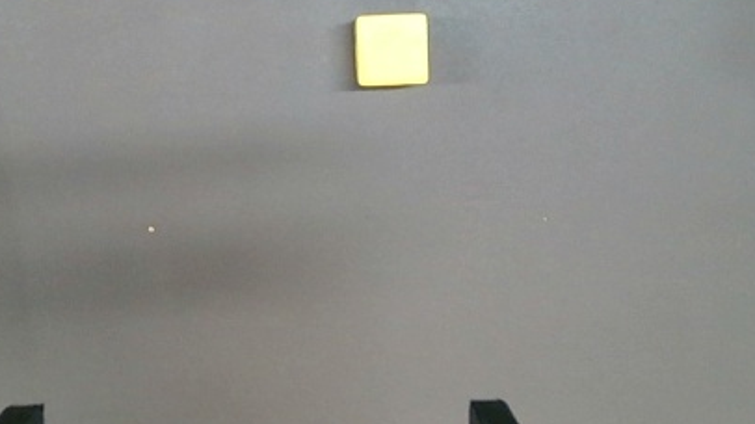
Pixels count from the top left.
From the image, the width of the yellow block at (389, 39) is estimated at 4.9 centimeters.
